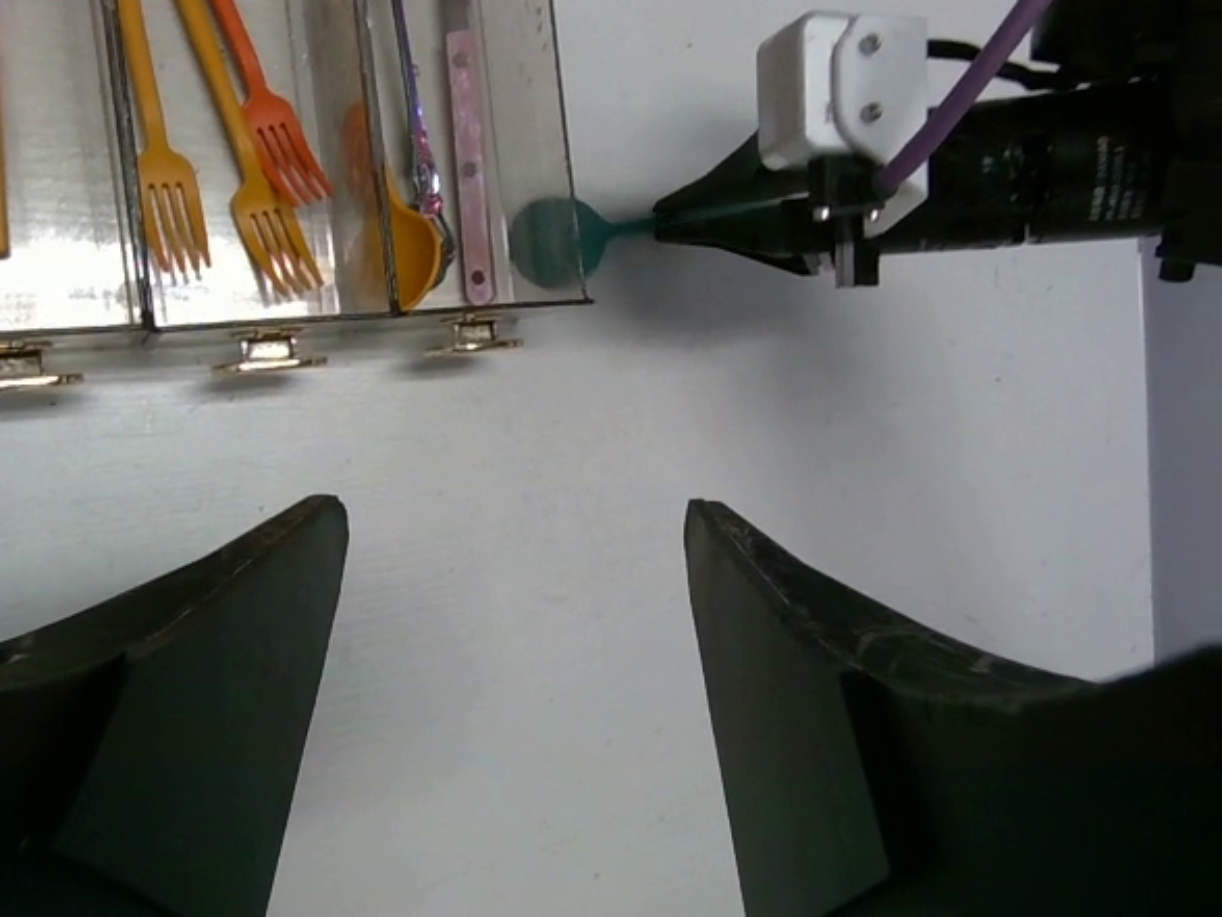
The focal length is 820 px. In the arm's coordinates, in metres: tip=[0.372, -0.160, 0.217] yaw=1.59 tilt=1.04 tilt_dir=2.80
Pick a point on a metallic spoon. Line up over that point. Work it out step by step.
Metallic spoon: at (464, 65)
Going straight down, the gripper lands at: (272, 491)
Gap right in the picture ≈ 0.077 m
Gap up in the picture ≈ 0.189 m
Picture right, in the arm's axes = (cos(yaw), sin(yaw)) = (cos(1.59), sin(1.59)) = (-0.019, 1.000)
Picture up, in the arm's axes = (-sin(yaw), cos(yaw)) = (-1.000, -0.019)
Move = gap right × picture right + gap up × picture up = 0.077 × (-0.019, 1.000) + 0.189 × (-1.000, -0.019) = (-0.190, 0.073) m
Target = tip + move = (0.372, -0.160) + (-0.190, 0.073) = (0.182, -0.087) m
Distance to move = √((-0.190)² + 0.073²) = 0.204 m
Already lined up (within 0.02 m)? 0.204 ≥ 0.02, so no
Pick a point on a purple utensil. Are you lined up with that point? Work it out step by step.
Purple utensil: at (406, 65)
Going straight down, the gripper lands at: (272, 491)
Gap right in the picture ≈ 0.047 m
Gap up in the picture ≈ 0.179 m
Picture right, in the arm's axes = (cos(yaw), sin(yaw)) = (cos(1.59), sin(1.59)) = (-0.019, 1.000)
Picture up, in the arm's axes = (-sin(yaw), cos(yaw)) = (-1.000, -0.019)
Move = gap right × picture right + gap up × picture up = 0.047 × (-0.019, 1.000) + 0.179 × (-1.000, -0.019) = (-0.180, 0.044) m
Target = tip + move = (0.372, -0.160) + (-0.180, 0.044) = (0.192, -0.116) m
Distance to move = √((-0.180)² + 0.044²) = 0.185 m
Lined up (within 0.02 m)? 0.185 ≥ 0.02, so no
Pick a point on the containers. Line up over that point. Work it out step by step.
Containers: at (560, 173)
Going straight down, the gripper lands at: (272, 491)
Gap right in the picture ≈ 0.096 m
Gap up in the picture ≈ 0.126 m
Picture right, in the arm's axes = (cos(yaw), sin(yaw)) = (cos(1.59), sin(1.59)) = (-0.019, 1.000)
Picture up, in the arm's axes = (-sin(yaw), cos(yaw)) = (-1.000, -0.019)
Move = gap right × picture right + gap up × picture up = 0.096 × (-0.019, 1.000) + 0.126 × (-1.000, -0.019) = (-0.128, 0.094) m
Target = tip + move = (0.372, -0.160) + (-0.128, 0.094) = (0.244, -0.066) m
Distance to move = √((-0.128)² + 0.094²) = 0.159 m
Already lined up (within 0.02 m)? 0.159 ≥ 0.02, so no
